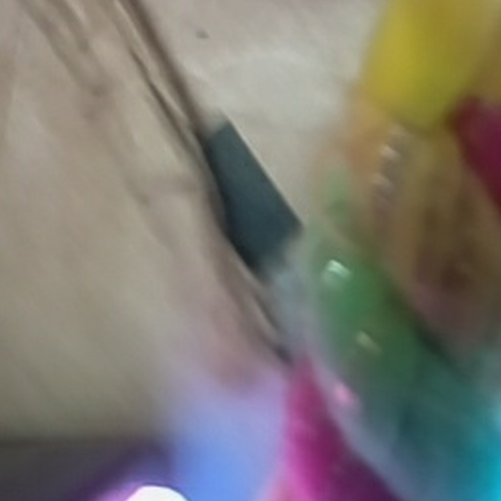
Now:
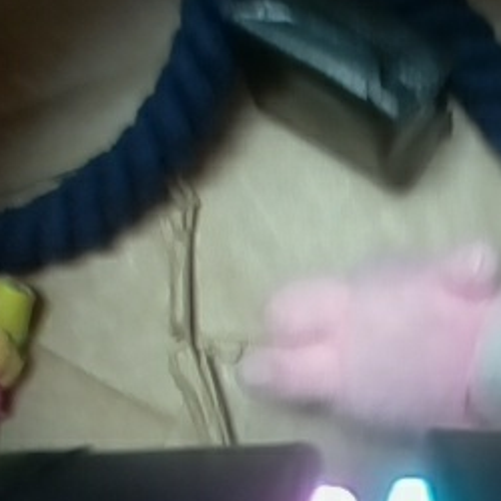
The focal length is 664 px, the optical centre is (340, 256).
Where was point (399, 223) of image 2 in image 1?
out of view
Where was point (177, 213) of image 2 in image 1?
out of view
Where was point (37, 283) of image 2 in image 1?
out of view
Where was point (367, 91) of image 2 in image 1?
out of view
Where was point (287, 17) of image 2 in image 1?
out of view
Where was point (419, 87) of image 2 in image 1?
out of view
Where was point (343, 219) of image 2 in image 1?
out of view
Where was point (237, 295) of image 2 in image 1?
out of view
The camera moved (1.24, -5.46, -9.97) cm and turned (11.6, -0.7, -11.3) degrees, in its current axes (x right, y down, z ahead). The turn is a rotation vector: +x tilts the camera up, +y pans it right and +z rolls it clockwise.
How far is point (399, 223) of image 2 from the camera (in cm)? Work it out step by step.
In image 1: out of view, so can't triangulate
Depth by eye ~ 17.0 cm
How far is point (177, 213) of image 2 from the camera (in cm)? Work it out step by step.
In image 1: out of view, so can't triangulate
Depth by eye ~ 17.5 cm
